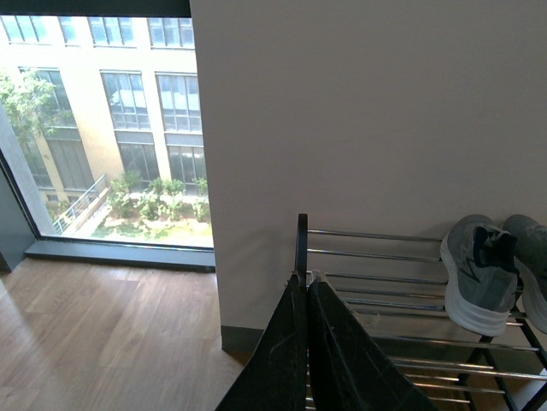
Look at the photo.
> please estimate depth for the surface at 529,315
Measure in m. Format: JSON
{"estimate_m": 0.48}
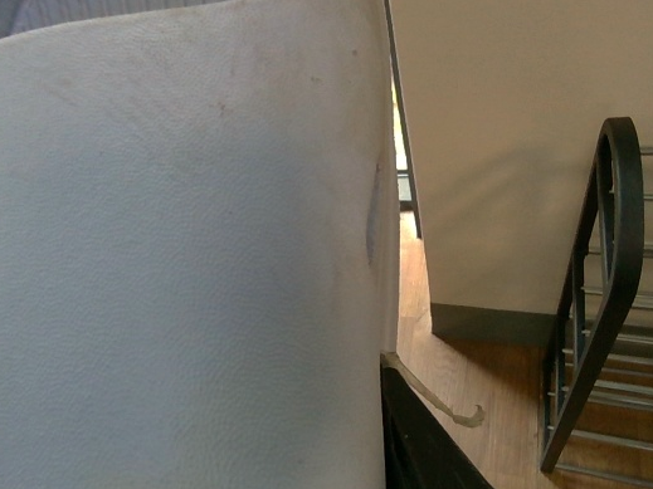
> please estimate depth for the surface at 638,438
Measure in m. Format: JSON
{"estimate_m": 0.75}
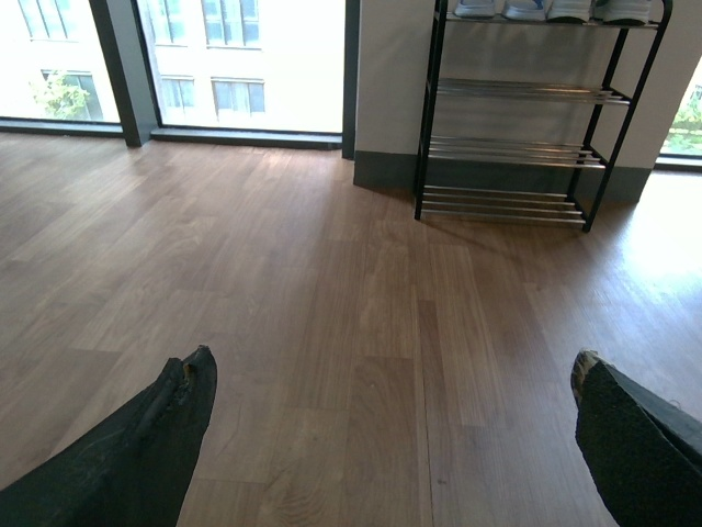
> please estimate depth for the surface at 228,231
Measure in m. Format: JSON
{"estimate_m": 1.19}
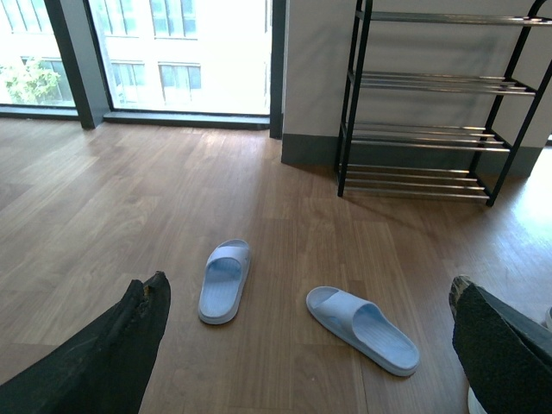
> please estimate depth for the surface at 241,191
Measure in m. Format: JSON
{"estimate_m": 1.13}
